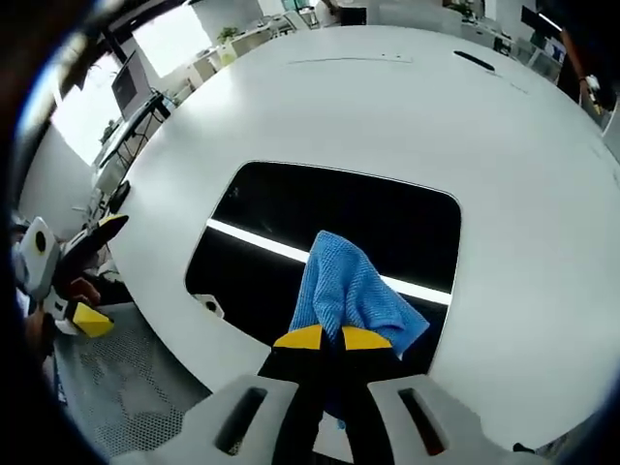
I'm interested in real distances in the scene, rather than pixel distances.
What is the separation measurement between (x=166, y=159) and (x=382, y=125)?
0.415 metres

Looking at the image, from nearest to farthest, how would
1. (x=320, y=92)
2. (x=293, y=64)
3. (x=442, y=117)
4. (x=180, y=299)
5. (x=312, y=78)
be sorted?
1. (x=180, y=299)
2. (x=442, y=117)
3. (x=320, y=92)
4. (x=312, y=78)
5. (x=293, y=64)

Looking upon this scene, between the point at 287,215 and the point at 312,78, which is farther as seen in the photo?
the point at 312,78

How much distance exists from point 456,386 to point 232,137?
0.396 metres

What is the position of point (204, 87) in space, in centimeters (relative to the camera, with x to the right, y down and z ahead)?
(-42.6, -54.1, 50.7)

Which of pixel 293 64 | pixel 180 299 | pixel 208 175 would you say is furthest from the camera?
pixel 293 64

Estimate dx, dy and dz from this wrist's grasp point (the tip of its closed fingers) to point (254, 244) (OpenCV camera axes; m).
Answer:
(-0.070, -0.047, 0.044)

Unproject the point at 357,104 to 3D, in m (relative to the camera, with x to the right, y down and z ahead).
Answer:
(0.050, -0.180, 0.235)

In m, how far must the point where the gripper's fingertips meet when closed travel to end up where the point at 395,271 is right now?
0.051

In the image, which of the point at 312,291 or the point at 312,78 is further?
the point at 312,78

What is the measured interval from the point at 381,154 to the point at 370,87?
166 mm

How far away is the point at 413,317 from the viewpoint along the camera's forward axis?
10.6 centimetres

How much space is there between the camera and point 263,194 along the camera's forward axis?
0.193 m

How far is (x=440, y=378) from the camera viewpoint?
100 millimetres

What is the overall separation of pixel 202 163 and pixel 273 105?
5.85 inches

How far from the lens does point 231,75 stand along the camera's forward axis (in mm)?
477

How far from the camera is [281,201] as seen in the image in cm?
18.4

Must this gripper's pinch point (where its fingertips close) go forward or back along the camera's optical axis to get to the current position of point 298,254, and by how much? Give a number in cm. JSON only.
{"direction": "forward", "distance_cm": 3.1}

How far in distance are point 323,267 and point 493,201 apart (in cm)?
17.2

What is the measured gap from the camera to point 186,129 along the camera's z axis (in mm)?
351

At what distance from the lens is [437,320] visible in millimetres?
114

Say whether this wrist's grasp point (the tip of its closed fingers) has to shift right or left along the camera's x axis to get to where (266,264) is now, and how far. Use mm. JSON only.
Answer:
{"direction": "left", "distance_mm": 56}

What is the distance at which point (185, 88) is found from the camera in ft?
8.708

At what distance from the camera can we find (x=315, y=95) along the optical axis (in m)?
0.268

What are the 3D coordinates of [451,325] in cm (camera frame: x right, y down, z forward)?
(9.4, 6.4, 11.4)

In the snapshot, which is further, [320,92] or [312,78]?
[312,78]

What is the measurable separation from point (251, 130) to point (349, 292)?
269 mm
